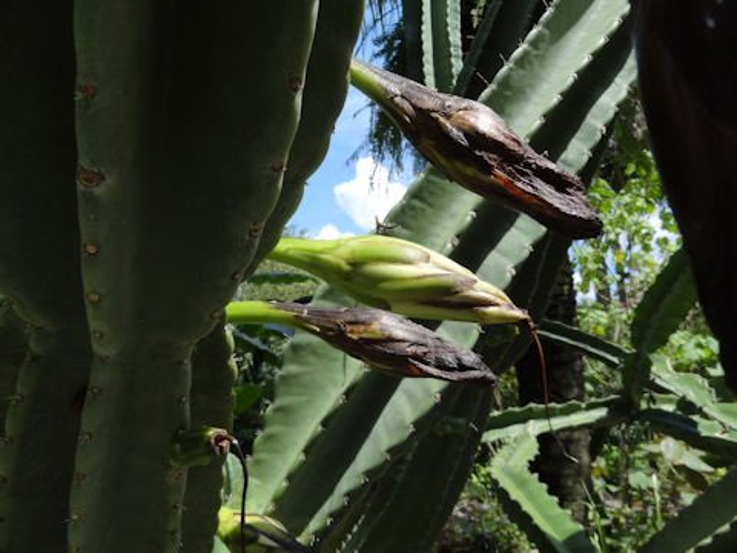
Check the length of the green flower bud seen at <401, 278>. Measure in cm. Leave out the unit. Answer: 15.5
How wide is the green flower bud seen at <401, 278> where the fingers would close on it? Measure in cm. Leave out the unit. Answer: 4.0
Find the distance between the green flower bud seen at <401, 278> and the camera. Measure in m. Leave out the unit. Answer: 0.697
